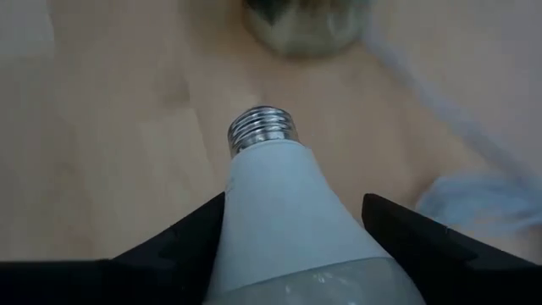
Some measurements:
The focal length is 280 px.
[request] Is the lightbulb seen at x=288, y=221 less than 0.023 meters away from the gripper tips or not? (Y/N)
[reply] N
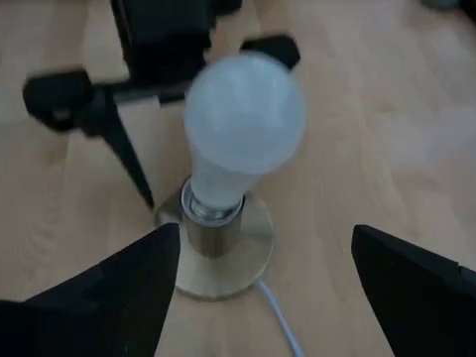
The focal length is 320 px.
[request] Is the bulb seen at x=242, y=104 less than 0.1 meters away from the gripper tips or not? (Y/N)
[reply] Y
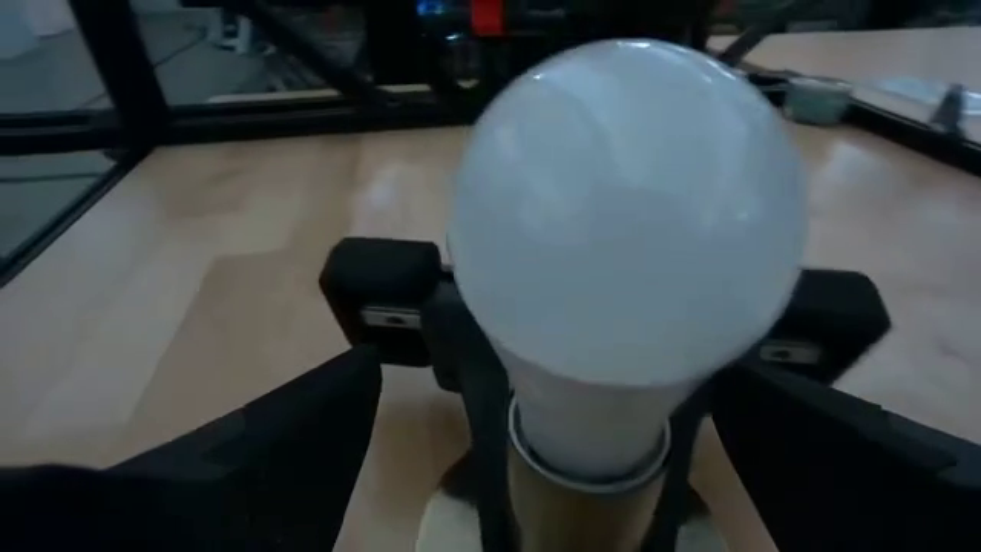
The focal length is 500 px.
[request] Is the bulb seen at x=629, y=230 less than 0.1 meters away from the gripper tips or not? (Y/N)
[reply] Y
